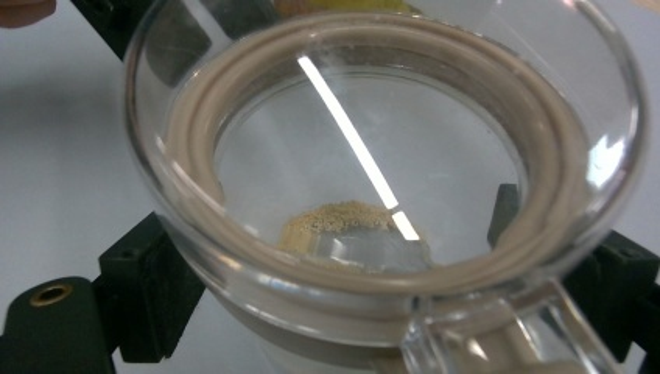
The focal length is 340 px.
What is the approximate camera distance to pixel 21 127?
201mm

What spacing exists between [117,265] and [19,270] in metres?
0.13

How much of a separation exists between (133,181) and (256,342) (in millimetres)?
107

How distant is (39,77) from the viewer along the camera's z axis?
229 mm

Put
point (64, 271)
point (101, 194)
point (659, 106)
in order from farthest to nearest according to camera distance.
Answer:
point (659, 106), point (101, 194), point (64, 271)

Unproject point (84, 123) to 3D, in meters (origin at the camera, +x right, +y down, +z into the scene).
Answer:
(-0.147, -0.038, 0.202)

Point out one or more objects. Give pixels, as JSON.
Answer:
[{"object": "little tan powder", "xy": [343, 223]}]

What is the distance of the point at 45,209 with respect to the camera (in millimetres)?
166

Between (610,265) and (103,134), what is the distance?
0.764ft

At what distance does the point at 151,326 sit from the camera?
0.226 feet

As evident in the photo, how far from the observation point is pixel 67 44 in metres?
0.25

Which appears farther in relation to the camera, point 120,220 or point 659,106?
point 659,106

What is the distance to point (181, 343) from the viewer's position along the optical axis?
0.13 meters

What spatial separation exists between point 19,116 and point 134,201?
0.371 ft

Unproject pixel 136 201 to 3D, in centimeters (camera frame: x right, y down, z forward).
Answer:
(-9.6, 0.8, 16.7)

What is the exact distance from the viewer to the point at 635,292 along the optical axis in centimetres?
6.8

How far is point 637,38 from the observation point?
23.8cm

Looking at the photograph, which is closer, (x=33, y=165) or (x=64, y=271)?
(x=64, y=271)
